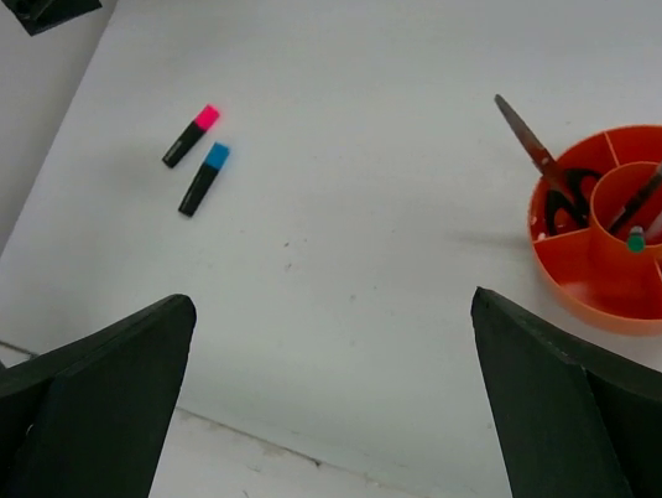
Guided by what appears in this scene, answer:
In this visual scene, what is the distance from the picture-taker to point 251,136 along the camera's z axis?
2.132 ft

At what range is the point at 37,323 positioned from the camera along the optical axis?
708mm

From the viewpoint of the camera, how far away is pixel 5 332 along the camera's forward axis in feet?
2.405

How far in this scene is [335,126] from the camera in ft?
1.951

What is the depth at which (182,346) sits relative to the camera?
142 millimetres

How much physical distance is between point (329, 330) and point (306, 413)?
85mm

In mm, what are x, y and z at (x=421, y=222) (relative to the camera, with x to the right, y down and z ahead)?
(94, -28, 506)

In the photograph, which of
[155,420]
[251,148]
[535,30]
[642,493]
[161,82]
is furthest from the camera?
[161,82]

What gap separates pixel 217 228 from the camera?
62.3 cm

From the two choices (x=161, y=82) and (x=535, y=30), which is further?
(x=161, y=82)

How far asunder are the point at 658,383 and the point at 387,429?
0.404m

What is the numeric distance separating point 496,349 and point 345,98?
1.723 feet

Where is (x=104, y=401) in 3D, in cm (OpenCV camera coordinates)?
(-4.5, 3.0, 9.9)

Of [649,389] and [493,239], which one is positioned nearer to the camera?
[649,389]

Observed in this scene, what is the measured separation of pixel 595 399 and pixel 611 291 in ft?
1.175

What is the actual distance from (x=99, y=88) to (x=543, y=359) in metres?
0.916

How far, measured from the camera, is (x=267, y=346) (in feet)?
1.761

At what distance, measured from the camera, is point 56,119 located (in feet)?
2.888

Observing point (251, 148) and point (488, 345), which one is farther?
point (251, 148)

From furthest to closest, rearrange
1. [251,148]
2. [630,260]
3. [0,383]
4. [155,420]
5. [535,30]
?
1. [251,148]
2. [535,30]
3. [630,260]
4. [155,420]
5. [0,383]

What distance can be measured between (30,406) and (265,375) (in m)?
0.463

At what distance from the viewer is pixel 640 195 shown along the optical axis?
33.0 cm

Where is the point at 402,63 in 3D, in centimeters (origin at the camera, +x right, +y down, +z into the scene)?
(8.7, -22.4, 58.4)
